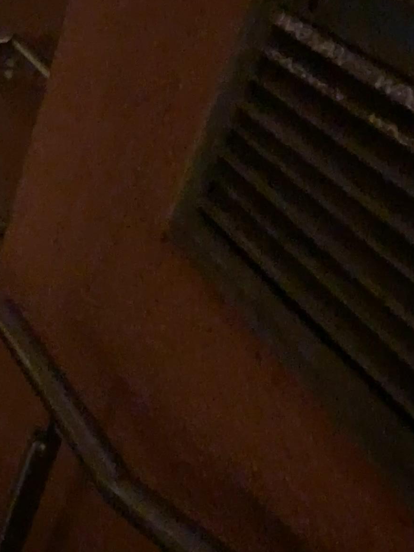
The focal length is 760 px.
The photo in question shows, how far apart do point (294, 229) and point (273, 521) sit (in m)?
0.30

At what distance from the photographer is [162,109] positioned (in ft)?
3.15

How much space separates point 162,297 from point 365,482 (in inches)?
14.2

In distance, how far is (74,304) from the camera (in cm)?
114

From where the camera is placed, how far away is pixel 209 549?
2.37 ft

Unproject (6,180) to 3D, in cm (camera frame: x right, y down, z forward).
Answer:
(-73, -35, 279)

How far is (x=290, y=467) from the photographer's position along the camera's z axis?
0.76 meters

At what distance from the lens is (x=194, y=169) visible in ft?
2.89

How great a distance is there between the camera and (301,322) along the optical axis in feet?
2.39

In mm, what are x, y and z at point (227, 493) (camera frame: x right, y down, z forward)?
(22, 240, 845)

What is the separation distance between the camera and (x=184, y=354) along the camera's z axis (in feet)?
2.97

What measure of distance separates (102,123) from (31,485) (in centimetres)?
50

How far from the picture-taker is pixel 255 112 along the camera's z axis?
0.79 metres

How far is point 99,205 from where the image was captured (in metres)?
1.07

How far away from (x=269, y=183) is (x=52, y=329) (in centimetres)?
53

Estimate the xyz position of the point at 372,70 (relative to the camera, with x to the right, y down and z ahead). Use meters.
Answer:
(0.15, -0.18, 0.66)
